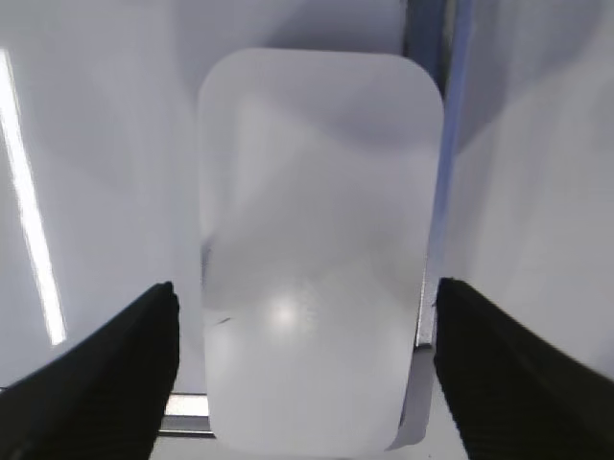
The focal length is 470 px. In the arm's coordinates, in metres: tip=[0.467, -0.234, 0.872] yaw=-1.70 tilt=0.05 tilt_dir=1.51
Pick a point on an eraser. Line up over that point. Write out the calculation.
Eraser: pixel (316, 249)
Spot straight below the gripper: (306, 286)
Offset right in the picture: about 0.004 m
Offset up in the picture: about 0.012 m
Picture right, in the arm's axes = (cos(yaw), sin(yaw)) = (cos(-1.70), sin(-1.70)) = (-0.129, -0.992)
Picture up, in the arm's axes = (-sin(yaw), cos(yaw)) = (0.992, -0.129)
Move = offset right * picture right + offset up * picture up = 0.004 * (-0.129, -0.992) + 0.012 * (0.992, -0.129) = (0.011, -0.006) m
New position = tip + move = (0.467, -0.234) + (0.011, -0.006) = (0.478, -0.240) m
Distance to move = sqrt(0.011^2 + (-0.006)^2) = 0.013 m
Lined up to begin with (within 0.02 m)? 0.013 < 0.02, so yes
